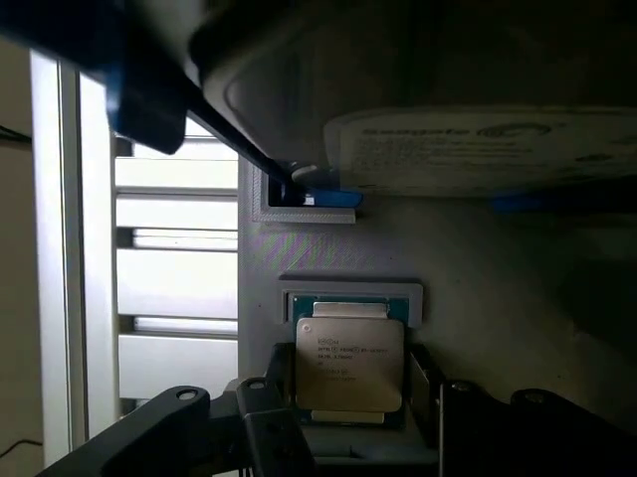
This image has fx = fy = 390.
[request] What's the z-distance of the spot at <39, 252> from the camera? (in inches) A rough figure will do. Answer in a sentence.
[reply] The estimated depth of the spot at <39, 252> from the camera is 7 in.
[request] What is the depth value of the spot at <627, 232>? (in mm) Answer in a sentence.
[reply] The z-distance from the camera to the spot at <627, 232> is 153 mm.
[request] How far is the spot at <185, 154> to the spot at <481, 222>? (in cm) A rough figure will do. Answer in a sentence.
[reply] Measured in 3D, the distance from the spot at <185, 154> to the spot at <481, 222> is 13 cm.
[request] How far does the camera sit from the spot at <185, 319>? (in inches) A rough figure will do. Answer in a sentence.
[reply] The spot at <185, 319> appears at a camera distance of 7 in.
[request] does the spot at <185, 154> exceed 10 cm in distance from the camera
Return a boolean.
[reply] true
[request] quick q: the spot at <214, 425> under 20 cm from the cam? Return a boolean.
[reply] true
